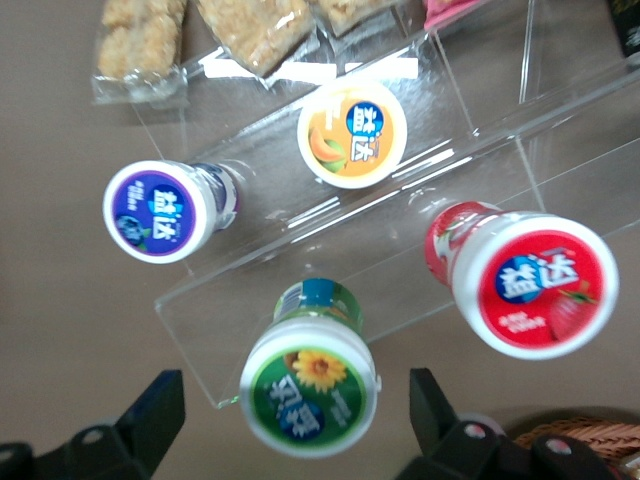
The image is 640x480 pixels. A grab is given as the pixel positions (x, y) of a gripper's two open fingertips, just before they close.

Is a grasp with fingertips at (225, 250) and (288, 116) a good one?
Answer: No

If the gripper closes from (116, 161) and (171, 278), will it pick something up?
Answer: Yes

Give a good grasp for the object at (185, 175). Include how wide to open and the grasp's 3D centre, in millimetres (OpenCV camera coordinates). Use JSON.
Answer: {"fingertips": [[158, 143], [196, 268]], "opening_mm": 77, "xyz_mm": [-88, -20, 230]}

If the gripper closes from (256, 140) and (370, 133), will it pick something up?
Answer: No

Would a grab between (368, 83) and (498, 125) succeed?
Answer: No

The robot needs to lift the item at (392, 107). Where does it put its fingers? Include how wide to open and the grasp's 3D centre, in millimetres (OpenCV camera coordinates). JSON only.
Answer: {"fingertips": [[286, 115], [412, 163]], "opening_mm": 77, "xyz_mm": [15, -58, 221]}

